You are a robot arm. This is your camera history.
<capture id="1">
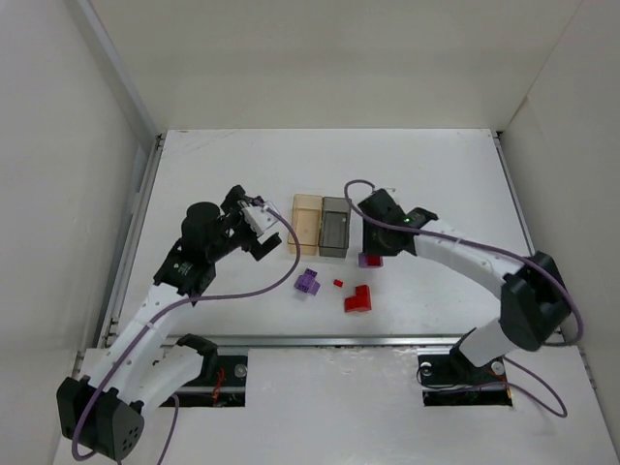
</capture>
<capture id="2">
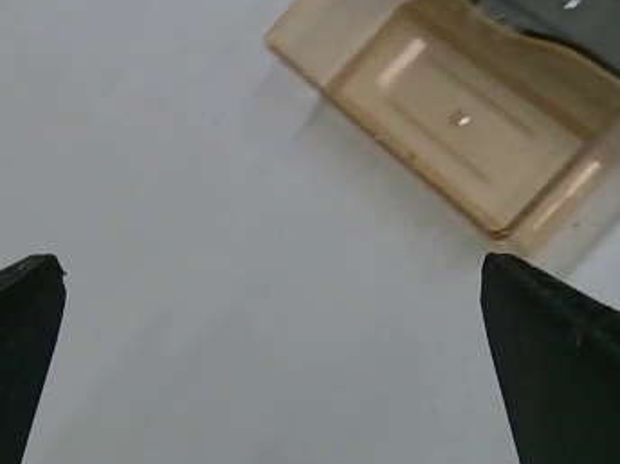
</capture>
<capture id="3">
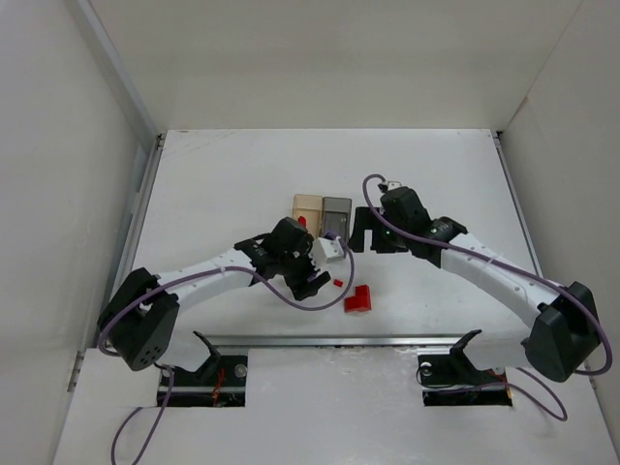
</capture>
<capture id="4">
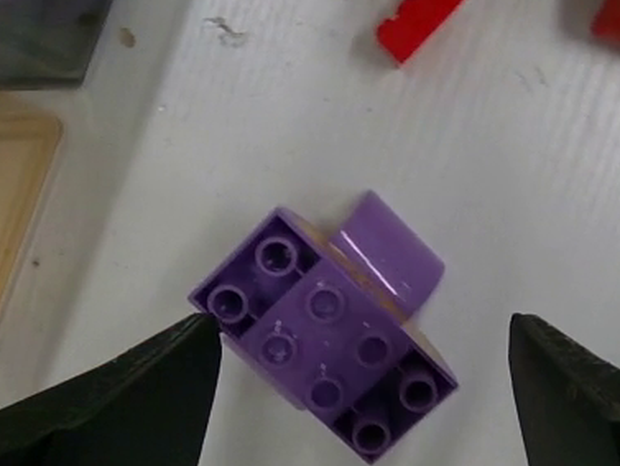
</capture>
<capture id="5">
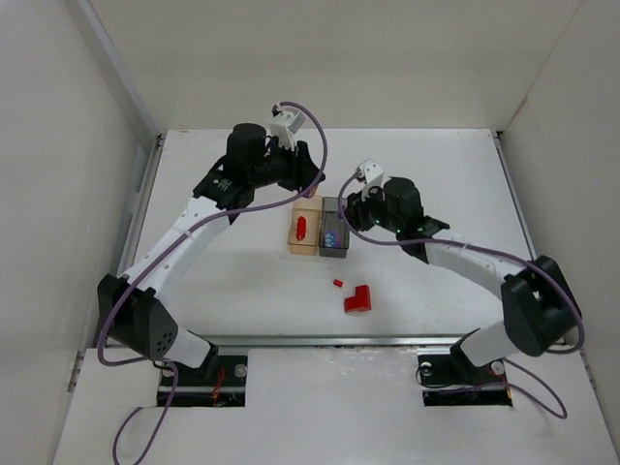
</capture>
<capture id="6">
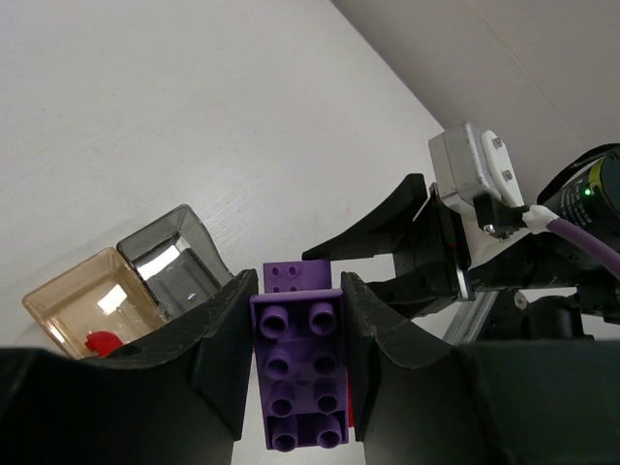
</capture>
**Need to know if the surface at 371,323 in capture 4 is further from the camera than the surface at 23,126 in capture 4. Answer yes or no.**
no

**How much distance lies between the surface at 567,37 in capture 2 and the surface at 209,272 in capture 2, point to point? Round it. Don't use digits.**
twenty-three centimetres

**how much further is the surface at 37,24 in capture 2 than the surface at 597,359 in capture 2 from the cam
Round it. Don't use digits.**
forty-three centimetres

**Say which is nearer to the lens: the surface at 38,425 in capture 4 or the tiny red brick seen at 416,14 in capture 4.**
the surface at 38,425 in capture 4

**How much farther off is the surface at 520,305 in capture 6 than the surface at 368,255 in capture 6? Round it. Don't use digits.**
thirty-one centimetres

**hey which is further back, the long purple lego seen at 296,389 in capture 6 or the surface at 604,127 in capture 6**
the surface at 604,127 in capture 6

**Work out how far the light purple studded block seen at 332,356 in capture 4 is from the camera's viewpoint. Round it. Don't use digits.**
fifteen centimetres

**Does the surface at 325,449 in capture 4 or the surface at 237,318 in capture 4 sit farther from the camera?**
the surface at 325,449 in capture 4

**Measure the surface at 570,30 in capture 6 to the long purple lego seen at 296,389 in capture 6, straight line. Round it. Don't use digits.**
sixty-six centimetres

